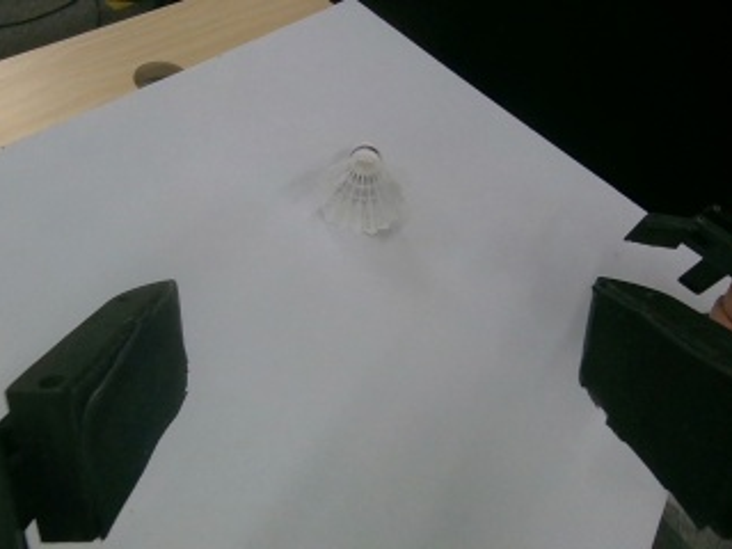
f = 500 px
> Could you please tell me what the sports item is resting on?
The shuttlecock is resting on a white surface.
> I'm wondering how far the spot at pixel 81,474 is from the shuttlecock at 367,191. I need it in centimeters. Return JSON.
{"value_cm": 36.0}
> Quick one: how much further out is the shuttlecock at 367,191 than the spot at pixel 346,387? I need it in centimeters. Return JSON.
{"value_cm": 8.8}
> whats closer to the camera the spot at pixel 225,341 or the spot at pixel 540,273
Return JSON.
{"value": "spot at pixel 225,341"}
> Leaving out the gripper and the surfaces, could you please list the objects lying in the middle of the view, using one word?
Shuttlecock
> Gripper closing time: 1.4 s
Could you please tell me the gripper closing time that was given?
The gripper closing time is 1.4 s.
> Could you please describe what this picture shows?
A white shuttlecock lies on a white surface, with the dark jaws of a gripper visible on either side.
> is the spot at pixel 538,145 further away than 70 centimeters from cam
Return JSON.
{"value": false}
